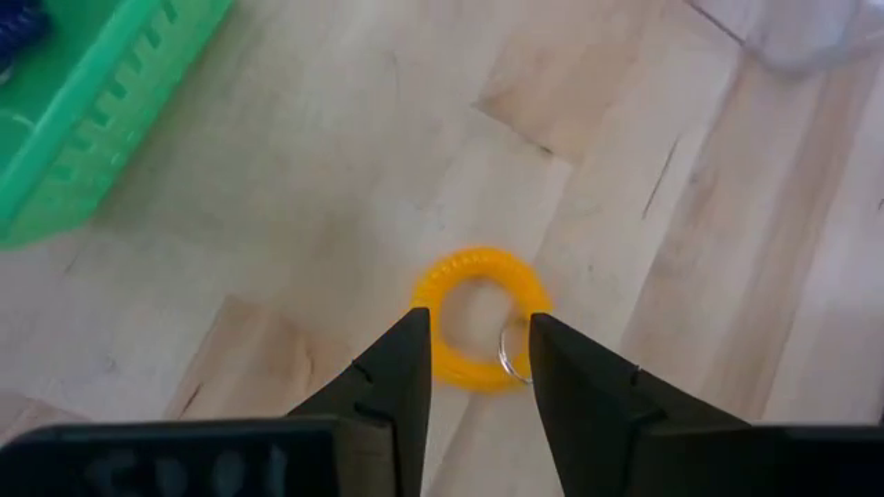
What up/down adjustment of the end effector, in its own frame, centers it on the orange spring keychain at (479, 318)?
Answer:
Down by 2.9 centimetres.
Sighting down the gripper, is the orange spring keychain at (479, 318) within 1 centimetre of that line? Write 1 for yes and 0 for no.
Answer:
0
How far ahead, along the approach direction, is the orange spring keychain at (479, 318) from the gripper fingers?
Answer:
5.9 centimetres.
